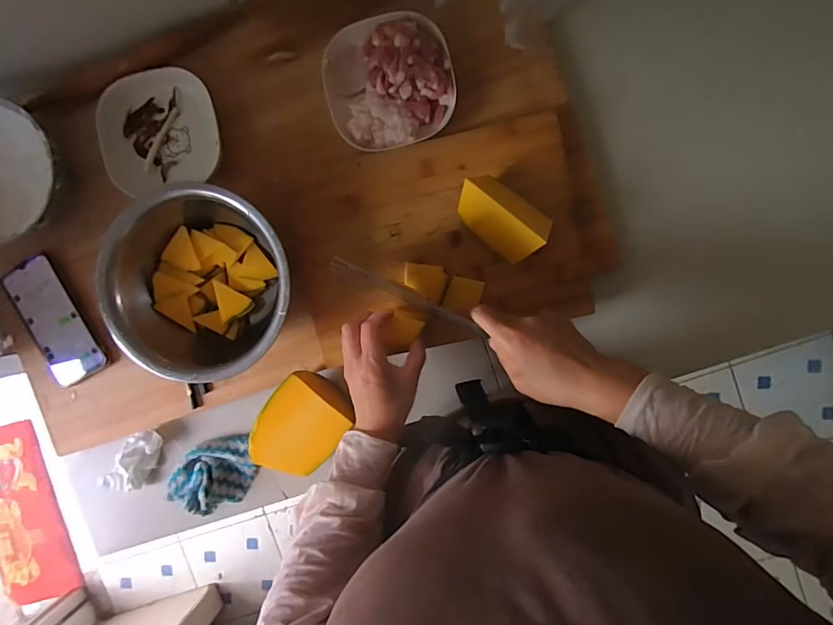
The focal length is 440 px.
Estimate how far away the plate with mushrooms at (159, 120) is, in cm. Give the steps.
Endpoints: (144, 70), (170, 182)
Actual size ≈ 13.9 cm
Apparent size = sqrt((170 - 144)^2 + (182 - 70)^2) = 115 px
Distance from the camera = focal length * actual size / apparent size = 440 * 13.9 / 115 = 53.2 cm
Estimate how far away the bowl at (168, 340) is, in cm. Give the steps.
Endpoints: (193, 182), (193, 383)
Actual size ≈ 23.1 cm
Apparent size = 383 - 182 = 201 px
Distance from the camera = focal length * actual size / apparent size = 440 * 23.1 / 201 = 50.6 cm
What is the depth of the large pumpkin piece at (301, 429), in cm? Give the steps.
Endpoints: (330, 380), (266, 469)
Actual size ≈ 13.5 cm
Apparent size = sqrt((330 - 266)^2 + (469 - 380)^2) = 110 px
Distance from the camera = focal length * actual size / apparent size = 440 * 13.5 / 110 = 54.0 cm
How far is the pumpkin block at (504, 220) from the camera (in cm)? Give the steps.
Endpoints: (463, 181), (547, 243)
Actual size ≈ 11.3 cm
Apparent size = sqrt((547 - 463)^2 + (243 - 181)^2) = 104 px
Distance from the camera = focal length * actual size / apparent size = 440 * 11.3 / 104 = 47.8 cm
